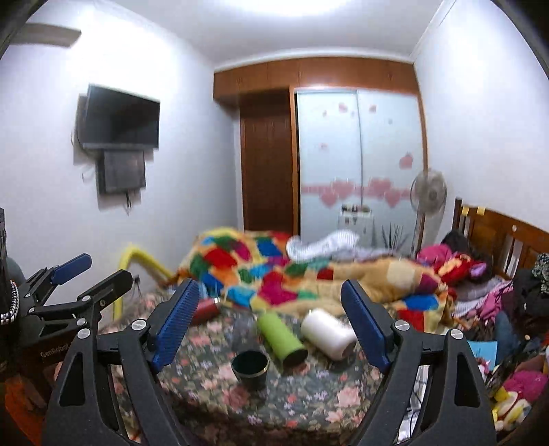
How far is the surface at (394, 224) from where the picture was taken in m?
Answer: 2.06 m
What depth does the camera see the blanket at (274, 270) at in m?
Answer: 1.01 m
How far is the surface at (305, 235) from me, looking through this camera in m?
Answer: 2.44 m
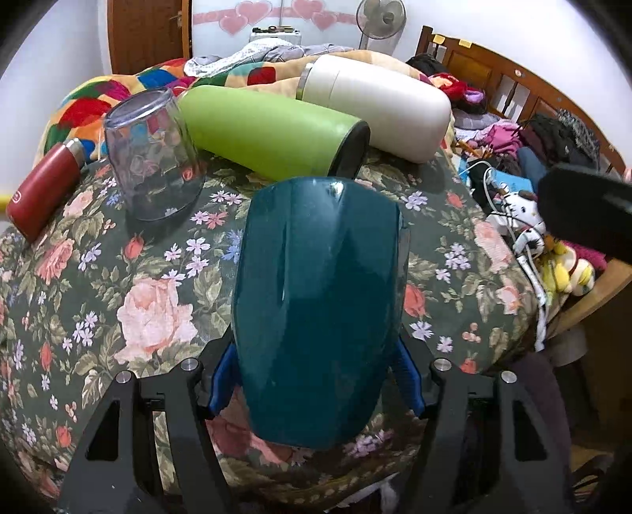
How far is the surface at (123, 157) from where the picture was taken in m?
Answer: 0.11 m
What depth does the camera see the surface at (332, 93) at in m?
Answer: 0.18 m
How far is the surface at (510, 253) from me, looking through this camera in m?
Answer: 0.18 m
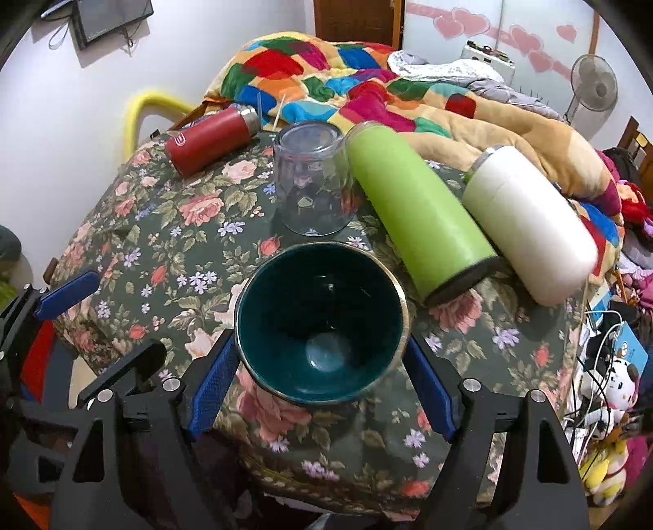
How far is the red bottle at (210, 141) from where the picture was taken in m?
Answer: 0.26 m
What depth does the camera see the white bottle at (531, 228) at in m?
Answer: 0.14 m
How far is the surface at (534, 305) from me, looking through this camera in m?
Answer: 0.17 m
